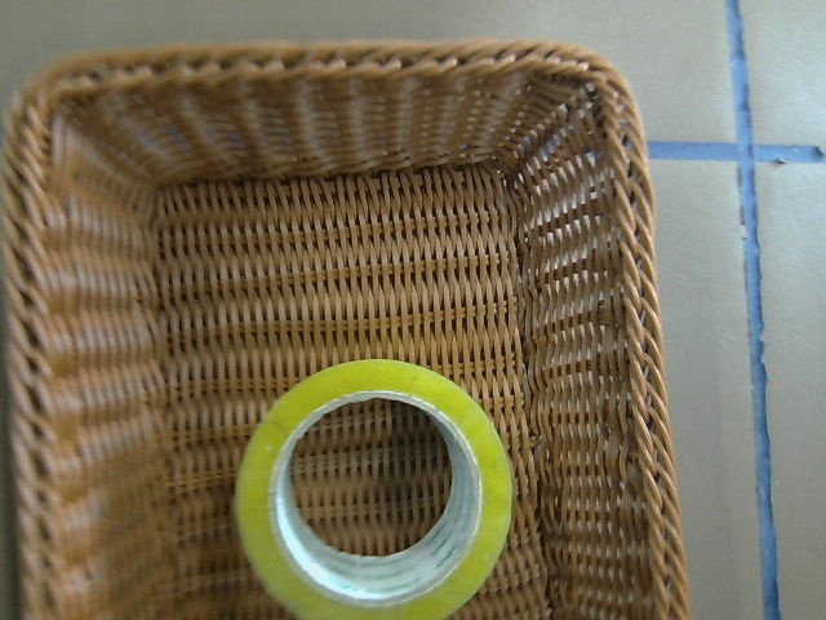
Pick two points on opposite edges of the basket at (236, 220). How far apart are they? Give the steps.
True span ≈ 24.5 cm
Opposite edges: (9, 336), (659, 329)
Span in the image = √((659 − 9)² + (336 − 329)²) = 650 px
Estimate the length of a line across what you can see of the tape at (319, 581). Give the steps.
True span ≈ 11.3 cm
Opposite edges: (236, 490), (510, 490)
Span in the image = 510 − 236 = 274 px
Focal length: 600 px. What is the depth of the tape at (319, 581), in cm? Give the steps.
Distance from the camera = focal length × true span / span in the image = 600 × 11.3 / 274 = 24.7 cm
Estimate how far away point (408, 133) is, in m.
0.27
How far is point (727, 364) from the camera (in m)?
0.32
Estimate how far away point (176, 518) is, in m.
0.27
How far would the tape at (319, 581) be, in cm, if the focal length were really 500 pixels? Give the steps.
Distance from the camera = focal length × true span / span in the image = 500 × 11.3 / 274 = 20.6 cm
